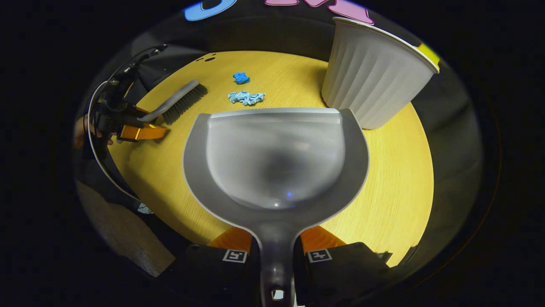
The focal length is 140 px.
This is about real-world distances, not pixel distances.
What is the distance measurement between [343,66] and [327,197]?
226mm

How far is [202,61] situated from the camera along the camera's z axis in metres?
0.481

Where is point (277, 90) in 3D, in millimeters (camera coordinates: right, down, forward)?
(12, -177, 311)

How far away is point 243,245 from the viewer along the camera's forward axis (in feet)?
0.261

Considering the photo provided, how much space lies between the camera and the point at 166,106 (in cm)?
23.2

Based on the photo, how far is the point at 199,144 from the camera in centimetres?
15.5

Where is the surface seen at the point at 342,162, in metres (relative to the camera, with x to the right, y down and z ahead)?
(0.083, 0.012, 0.148)

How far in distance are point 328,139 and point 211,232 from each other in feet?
0.763

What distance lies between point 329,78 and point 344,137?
166 mm

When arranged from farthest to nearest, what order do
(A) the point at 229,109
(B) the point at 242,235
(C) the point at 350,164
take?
(A) the point at 229,109
(C) the point at 350,164
(B) the point at 242,235

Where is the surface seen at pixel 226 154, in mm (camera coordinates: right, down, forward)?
(-58, 1, 165)

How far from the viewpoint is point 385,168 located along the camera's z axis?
0.696ft

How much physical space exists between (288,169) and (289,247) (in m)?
0.096

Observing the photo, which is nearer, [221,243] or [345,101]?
[221,243]

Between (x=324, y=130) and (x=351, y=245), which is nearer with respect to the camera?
(x=351, y=245)

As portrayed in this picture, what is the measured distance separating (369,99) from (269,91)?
231mm

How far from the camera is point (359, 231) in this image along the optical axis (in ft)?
0.532

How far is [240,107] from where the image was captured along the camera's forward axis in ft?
0.941

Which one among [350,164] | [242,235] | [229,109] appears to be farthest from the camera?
[229,109]

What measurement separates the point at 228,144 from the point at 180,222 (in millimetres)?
184

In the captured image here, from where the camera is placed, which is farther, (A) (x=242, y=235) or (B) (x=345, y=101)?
(B) (x=345, y=101)

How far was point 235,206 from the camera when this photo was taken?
13.5 centimetres

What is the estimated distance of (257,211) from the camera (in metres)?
0.136
